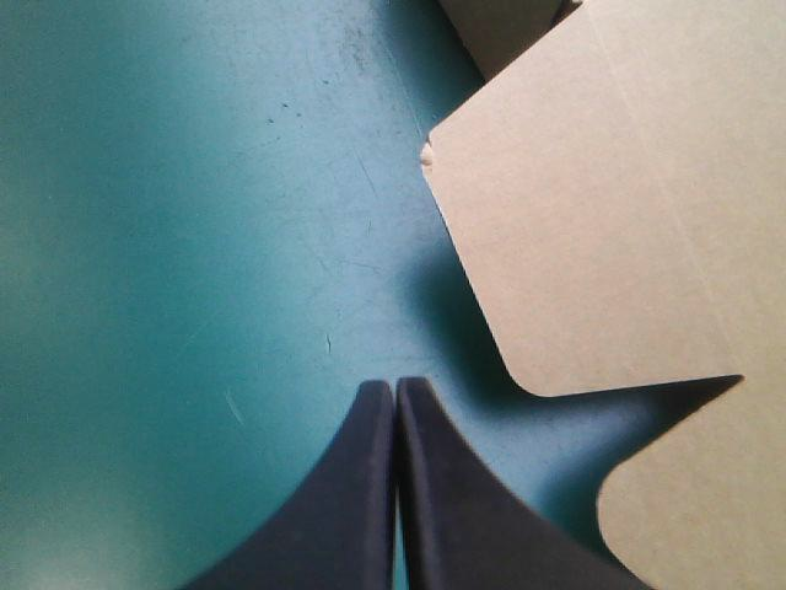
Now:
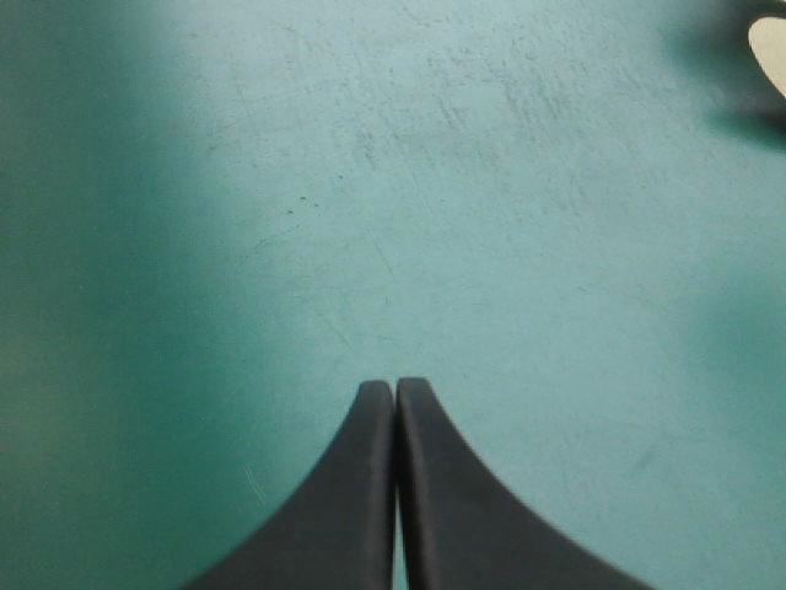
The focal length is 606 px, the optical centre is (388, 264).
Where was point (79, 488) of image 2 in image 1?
[62, 406]
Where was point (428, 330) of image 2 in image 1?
[410, 258]
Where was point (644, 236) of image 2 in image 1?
hidden
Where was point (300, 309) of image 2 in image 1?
[280, 231]
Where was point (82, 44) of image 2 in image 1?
out of view
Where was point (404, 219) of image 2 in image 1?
[392, 135]
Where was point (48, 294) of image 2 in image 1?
[16, 203]
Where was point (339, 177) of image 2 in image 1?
[324, 82]
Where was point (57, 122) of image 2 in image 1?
out of view
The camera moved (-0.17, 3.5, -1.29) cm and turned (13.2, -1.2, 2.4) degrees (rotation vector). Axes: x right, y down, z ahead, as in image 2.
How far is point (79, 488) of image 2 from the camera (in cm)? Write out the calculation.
Match in image 1: (62, 406)
Lens distortion: small
Without the rotation = (62, 406) rotated by (-13.2, 1.2, -2.4) degrees = (60, 577)
Disparity in y = 577 - 488 = 89 px
Pixels from centre = 577 - 264 = 313 px
Depth = (focal length × move down - pixels from centre × move ahead) / disparity = (606 × 3.5 - 313 × (-1.29)) / 89 = (2121 - (-403.77)) / 89 = 2524.77 / 89 = 28.4 cm
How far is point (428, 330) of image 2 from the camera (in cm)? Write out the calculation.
Match in image 1: (410, 258)
Lens distortion: small
Without the rotation = (410, 258) rotated by (-13.2, 1.2, -2.4) degrees = (426, 399)
Disparity in y = 399 - 330 = 69 px
Pixels from centre = 399 - 264 = 135 px
Depth = (focal length × move down - pixels from centre × move ahead) / disparity = (606 × 3.5 - 135 × (-1.29)) / 69 = (2121 - (-174.15)) / 69 = 2295.15 / 69 = 33.3 cm
